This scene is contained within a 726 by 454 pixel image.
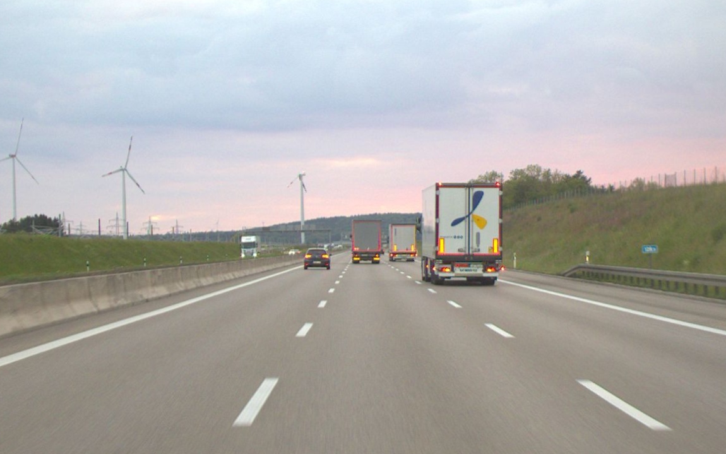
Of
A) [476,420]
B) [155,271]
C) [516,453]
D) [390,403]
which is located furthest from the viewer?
[155,271]

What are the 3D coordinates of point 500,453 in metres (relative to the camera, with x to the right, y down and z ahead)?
(1.01, 1.65, 15.91)

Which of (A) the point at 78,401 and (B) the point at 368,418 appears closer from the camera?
(B) the point at 368,418

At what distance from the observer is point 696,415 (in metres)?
19.4

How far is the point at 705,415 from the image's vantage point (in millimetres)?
19380

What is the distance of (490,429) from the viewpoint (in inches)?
711

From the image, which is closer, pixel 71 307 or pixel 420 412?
pixel 420 412

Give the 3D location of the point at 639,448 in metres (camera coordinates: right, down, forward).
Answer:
(2.09, 1.66, 16.36)

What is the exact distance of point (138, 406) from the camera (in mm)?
19942

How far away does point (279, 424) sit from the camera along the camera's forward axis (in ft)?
60.1

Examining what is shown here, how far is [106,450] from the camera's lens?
16.0 m

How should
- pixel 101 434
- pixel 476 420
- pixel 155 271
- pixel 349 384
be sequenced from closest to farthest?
pixel 101 434
pixel 476 420
pixel 349 384
pixel 155 271

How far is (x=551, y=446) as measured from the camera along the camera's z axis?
16.5 metres

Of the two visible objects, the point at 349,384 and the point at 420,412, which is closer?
the point at 420,412

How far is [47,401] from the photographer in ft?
67.9

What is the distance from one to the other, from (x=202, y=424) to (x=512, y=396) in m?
4.45

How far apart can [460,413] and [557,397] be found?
260cm

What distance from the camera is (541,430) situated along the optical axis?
1776cm

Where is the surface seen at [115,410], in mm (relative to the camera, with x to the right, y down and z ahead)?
(-2268, 1664, 19780)

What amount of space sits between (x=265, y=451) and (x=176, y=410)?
399 centimetres

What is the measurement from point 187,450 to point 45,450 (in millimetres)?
1058

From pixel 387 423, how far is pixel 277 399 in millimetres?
2732

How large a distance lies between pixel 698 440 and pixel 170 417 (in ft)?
15.5
